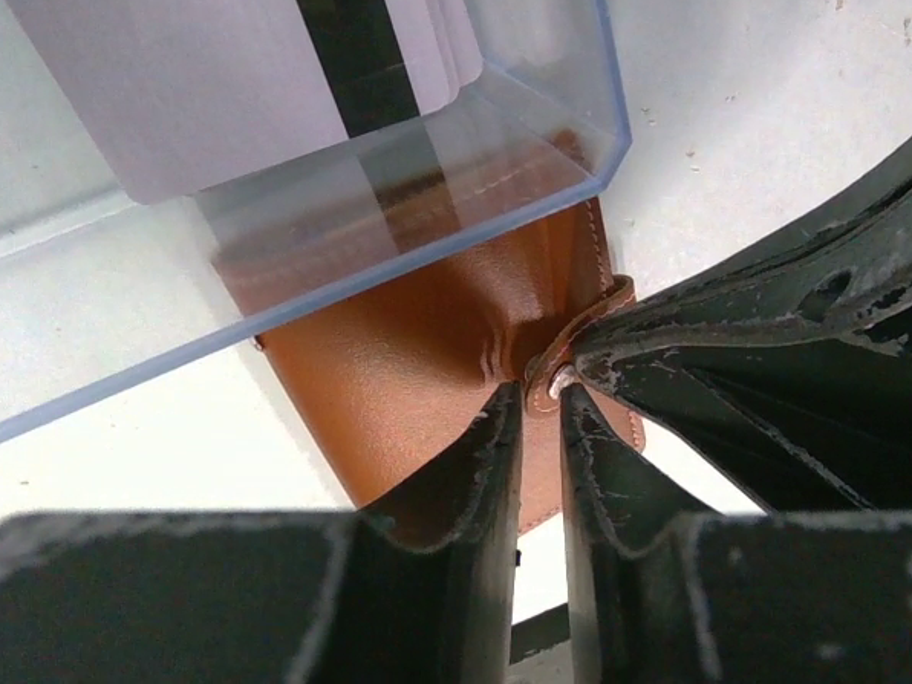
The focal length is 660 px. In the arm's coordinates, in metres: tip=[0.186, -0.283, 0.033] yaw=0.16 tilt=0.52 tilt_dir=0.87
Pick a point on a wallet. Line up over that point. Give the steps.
Wallet: at (395, 361)
Spot straight below the gripper: (520, 374)
Gap right in the image ≈ -0.029 m
Gap up in the image ≈ 0.012 m
Image right, in the arm's axes = (cos(yaw), sin(yaw)) = (cos(0.16), sin(0.16)) = (0.987, 0.159)
Image up, in the arm's axes = (-sin(yaw), cos(yaw)) = (-0.159, 0.987)
Move = gap right × image right + gap up × image up = -0.029 × (0.987, 0.159) + 0.012 × (-0.159, 0.987) = (-0.031, 0.007) m
Target = tip + move = (0.186, -0.283) + (-0.031, 0.007) = (0.155, -0.276) m
Length of the move = √((-0.031)² + 0.007²) = 0.032 m
Lined up to begin with (within 0.02 m)? 0.032 ≥ 0.02, so no
